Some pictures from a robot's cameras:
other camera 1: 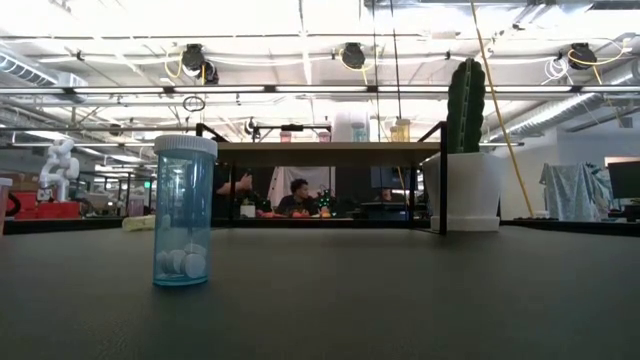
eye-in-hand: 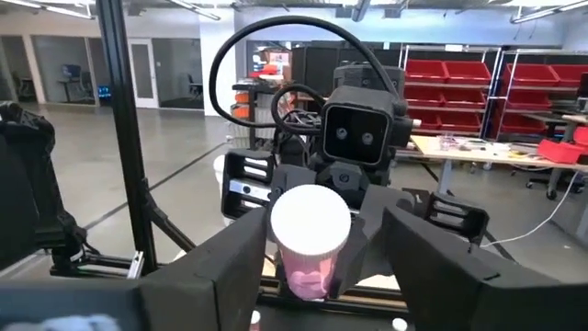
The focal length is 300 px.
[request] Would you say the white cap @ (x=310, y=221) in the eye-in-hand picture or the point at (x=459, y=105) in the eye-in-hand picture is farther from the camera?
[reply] point at (x=459, y=105) in the eye-in-hand picture
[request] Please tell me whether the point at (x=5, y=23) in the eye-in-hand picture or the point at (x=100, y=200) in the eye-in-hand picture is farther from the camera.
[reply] point at (x=5, y=23) in the eye-in-hand picture
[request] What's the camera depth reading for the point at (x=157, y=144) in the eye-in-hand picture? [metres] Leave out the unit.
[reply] 4.96
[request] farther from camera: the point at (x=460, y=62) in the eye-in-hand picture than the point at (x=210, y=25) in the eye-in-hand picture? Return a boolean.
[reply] false
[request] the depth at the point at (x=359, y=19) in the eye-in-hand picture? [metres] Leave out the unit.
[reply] 5.08
